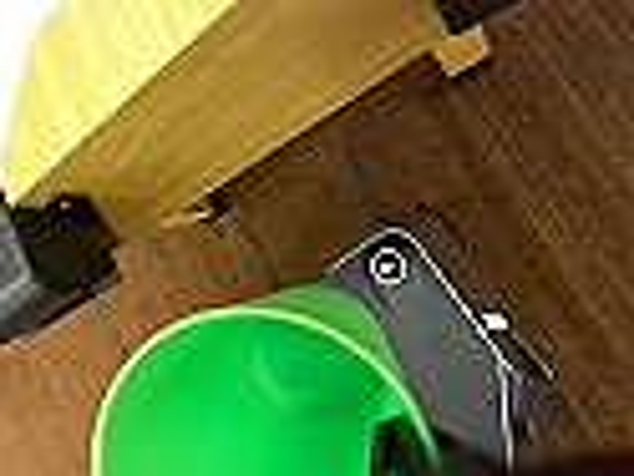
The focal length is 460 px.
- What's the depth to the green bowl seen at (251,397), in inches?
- Roughly 7.4 in.
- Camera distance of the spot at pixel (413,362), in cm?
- Roughly 64.5 cm.
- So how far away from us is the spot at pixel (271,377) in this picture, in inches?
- Roughly 7.6 in.
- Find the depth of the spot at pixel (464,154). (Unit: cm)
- Roughly 84.6 cm.
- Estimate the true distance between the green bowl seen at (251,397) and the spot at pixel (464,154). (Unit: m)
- Roughly 0.758 m.
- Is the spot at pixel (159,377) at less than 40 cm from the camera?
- Yes.
